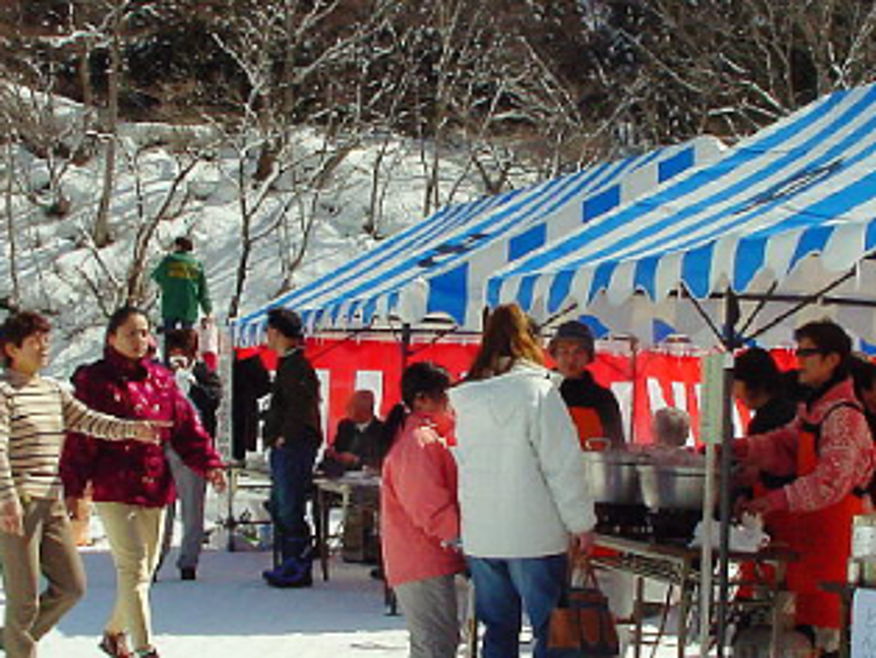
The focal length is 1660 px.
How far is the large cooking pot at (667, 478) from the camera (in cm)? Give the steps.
Edges: (639, 480), (706, 480)
Actual span ≈ 28.6 cm
Span in pixels = 706 - 639 = 67 px
Distance from the camera = focal length × actual span / span in pixels = 1660 × 28.6 / 67 = 708.6 cm
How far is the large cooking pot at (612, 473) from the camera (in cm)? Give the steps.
Edges: (585, 477), (639, 477)
Actual span ≈ 24.4 cm
Span in pixels = 639 - 585 = 54 px
Distance from the camera = focal length × actual span / span in pixels = 1660 × 24.4 / 54 = 750.1 cm
